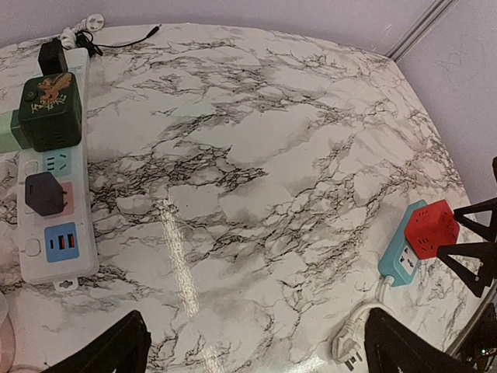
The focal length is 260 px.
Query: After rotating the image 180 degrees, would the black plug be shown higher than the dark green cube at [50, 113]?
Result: Yes
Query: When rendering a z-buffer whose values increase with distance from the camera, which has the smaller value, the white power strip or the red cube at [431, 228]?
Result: The white power strip
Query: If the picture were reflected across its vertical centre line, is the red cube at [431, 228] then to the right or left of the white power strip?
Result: Left
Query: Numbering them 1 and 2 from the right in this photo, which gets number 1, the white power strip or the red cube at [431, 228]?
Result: The red cube
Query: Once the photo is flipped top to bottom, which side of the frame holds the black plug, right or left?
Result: Left
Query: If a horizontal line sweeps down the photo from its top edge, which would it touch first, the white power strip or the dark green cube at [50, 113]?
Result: The dark green cube
